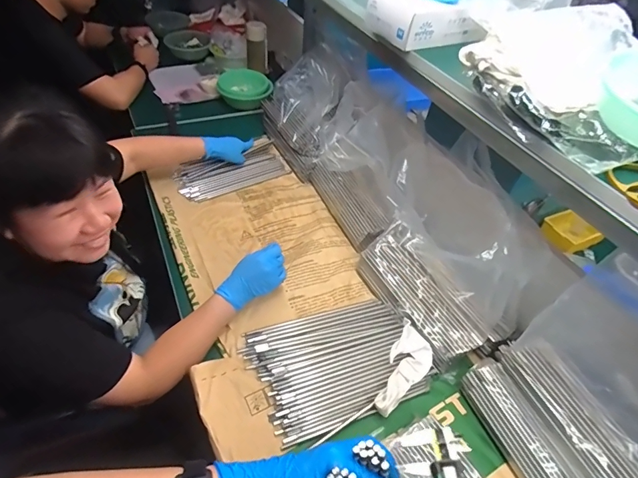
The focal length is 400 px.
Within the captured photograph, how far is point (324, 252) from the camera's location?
0.931 metres

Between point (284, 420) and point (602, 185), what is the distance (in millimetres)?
562

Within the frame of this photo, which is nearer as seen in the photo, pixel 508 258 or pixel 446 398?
pixel 508 258

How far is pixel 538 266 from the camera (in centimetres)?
61.2

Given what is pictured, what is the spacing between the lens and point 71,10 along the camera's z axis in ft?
4.238

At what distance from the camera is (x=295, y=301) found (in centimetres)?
84.5

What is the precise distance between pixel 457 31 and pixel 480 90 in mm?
213

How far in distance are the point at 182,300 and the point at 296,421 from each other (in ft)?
1.288

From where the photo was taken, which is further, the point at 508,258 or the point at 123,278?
the point at 123,278

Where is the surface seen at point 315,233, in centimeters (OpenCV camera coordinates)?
(-0.9, -1.2, 97.1)

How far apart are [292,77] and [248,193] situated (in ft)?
1.346

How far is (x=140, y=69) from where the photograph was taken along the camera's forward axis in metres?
1.401

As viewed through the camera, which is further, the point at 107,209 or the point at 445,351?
the point at 445,351

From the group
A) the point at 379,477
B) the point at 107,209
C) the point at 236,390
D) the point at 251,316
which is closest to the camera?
the point at 379,477

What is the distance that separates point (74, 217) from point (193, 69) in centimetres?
120.9

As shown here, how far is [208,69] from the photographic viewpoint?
156.3cm

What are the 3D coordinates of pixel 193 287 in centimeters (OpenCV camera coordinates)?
(-26.5, 10.2, 84.2)

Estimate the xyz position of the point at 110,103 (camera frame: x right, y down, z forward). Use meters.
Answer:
(-0.685, -0.446, 1.307)

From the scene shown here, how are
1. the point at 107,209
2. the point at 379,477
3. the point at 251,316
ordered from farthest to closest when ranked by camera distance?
the point at 251,316 → the point at 107,209 → the point at 379,477

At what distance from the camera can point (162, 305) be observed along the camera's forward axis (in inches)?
39.78

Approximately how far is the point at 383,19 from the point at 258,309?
23.10 inches

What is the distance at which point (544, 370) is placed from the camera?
66.3cm

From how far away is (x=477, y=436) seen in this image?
692 mm
